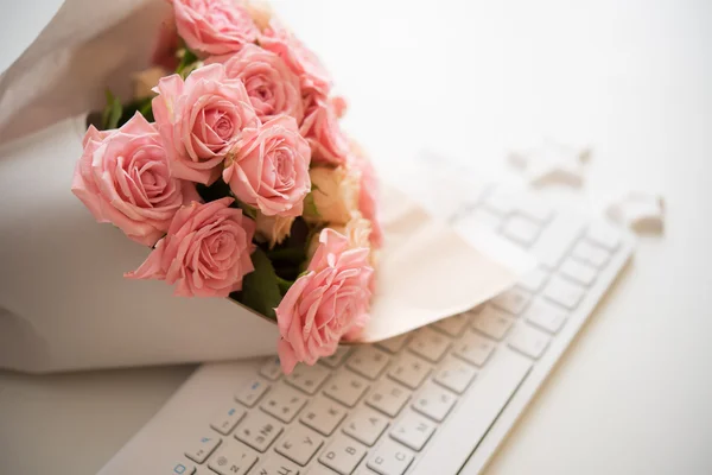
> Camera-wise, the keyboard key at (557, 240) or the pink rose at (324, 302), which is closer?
the pink rose
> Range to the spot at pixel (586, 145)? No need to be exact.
22 inches
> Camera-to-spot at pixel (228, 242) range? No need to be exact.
15 inches
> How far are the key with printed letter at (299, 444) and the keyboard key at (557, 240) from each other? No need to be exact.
6 inches
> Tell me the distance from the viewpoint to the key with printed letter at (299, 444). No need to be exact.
16 inches
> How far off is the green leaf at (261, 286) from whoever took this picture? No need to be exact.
16 inches
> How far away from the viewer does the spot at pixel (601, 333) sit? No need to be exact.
18 inches
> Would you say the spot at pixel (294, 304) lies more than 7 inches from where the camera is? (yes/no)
yes
